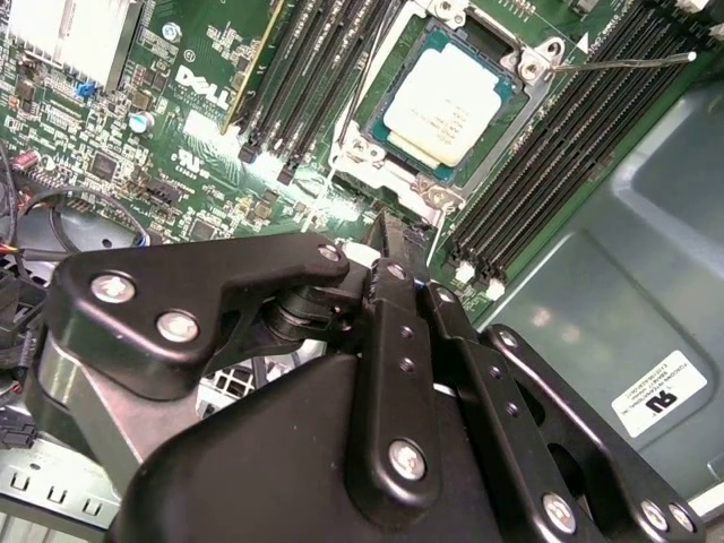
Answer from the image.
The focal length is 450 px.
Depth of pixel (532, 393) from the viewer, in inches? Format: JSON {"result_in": 4.2}
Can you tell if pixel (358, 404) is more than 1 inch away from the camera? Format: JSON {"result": true}
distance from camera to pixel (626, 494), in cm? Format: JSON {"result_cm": 8.2}
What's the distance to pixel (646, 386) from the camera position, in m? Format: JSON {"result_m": 0.153}
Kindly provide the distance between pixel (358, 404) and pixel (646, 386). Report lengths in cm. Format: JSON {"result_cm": 12.8}
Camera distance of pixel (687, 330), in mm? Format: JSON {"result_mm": 149}
